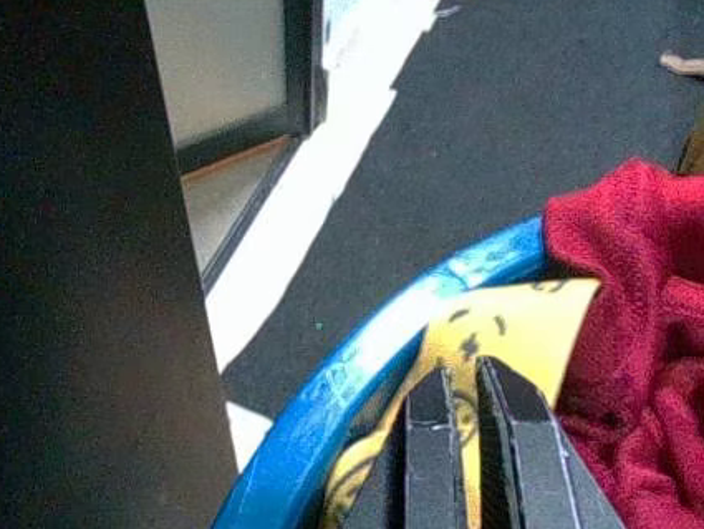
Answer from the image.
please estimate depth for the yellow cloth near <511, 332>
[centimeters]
14.3 cm
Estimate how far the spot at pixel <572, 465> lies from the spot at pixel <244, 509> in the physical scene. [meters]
0.079 m
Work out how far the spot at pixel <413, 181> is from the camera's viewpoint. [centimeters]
99.9 cm
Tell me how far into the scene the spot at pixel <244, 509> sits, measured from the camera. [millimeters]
137 mm
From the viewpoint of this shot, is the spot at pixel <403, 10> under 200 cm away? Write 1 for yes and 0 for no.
1
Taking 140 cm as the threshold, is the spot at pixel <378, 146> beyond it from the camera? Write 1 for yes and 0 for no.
0
